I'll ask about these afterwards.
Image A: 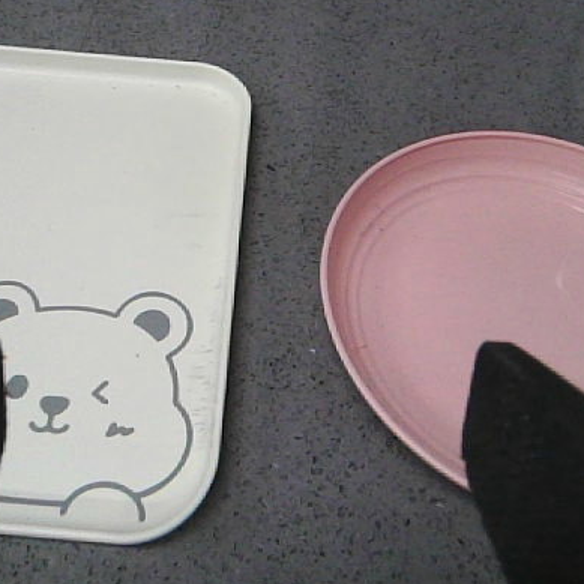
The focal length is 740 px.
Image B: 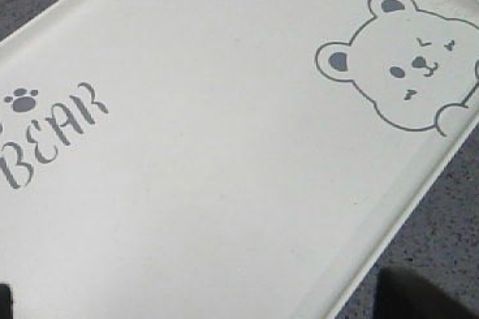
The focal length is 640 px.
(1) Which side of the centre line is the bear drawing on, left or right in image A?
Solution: left
